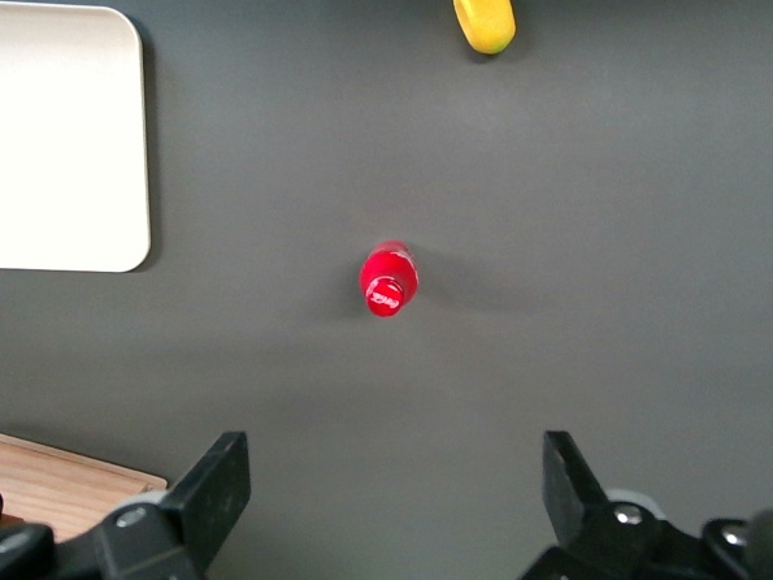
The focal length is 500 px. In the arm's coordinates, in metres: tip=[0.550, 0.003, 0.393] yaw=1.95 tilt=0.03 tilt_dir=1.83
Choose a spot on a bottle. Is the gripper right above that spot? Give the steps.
Bottle: at (387, 280)
Going straight down, the gripper lands at: (400, 296)
Gap right in the picture: about -0.009 m
Gap up in the picture: about 0.011 m
Picture right, in the arm's axes = (cos(yaw), sin(yaw)) = (cos(1.95), sin(1.95)) = (-0.370, 0.929)
Picture up, in the arm's axes = (-sin(yaw), cos(yaw)) = (-0.929, -0.370)
Move = gap right * picture right + gap up * picture up = -0.009 * (-0.370, 0.929) + 0.011 * (-0.929, -0.370) = (-0.007, -0.012) m
Target = tip + move = (0.550, 0.003) + (-0.007, -0.012) = (0.543, -0.009) m
Length of the move = sqrt((-0.007)^2 + (-0.012)^2) = 0.014 m
Lined up (within 0.02 m)? 0.014 < 0.02, so yes
